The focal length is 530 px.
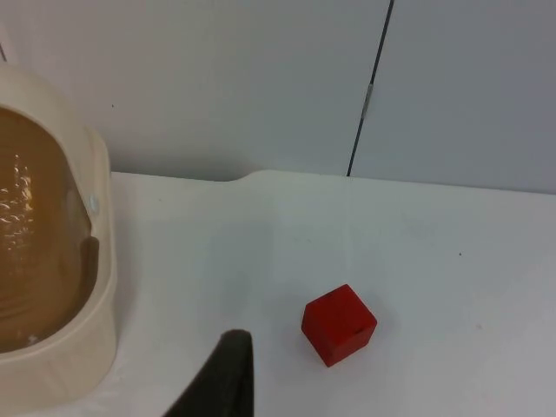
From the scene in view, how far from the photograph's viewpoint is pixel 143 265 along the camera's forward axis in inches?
23.31

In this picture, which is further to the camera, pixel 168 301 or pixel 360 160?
pixel 360 160

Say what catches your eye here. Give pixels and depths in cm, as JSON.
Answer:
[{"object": "box", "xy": [60, 347], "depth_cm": 37.9}, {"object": "grey partition wall", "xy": [261, 87], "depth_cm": 59.7}, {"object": "red block", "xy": [338, 324], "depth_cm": 49.9}]

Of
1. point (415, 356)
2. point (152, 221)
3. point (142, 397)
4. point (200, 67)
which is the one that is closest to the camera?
point (142, 397)

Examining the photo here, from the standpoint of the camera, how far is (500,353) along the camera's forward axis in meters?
0.548

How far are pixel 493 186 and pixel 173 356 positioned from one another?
466 millimetres

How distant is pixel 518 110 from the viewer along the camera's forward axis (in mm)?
603

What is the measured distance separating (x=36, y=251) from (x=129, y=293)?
7.67 inches

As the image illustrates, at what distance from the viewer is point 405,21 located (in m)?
0.521

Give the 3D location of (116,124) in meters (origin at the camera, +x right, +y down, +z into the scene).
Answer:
(-0.197, -0.122, 0.655)

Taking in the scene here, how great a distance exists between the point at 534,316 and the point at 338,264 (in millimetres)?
218

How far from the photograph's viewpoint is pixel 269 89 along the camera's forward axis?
0.599 metres

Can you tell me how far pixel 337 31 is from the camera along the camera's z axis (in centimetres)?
53.6

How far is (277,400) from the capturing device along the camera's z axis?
1.638 ft

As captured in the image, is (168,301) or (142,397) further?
(168,301)

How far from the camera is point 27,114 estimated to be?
362mm

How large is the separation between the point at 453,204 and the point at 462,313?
6.53 inches

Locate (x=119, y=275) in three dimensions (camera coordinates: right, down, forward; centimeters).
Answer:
(-17.3, 5.7, 58.2)
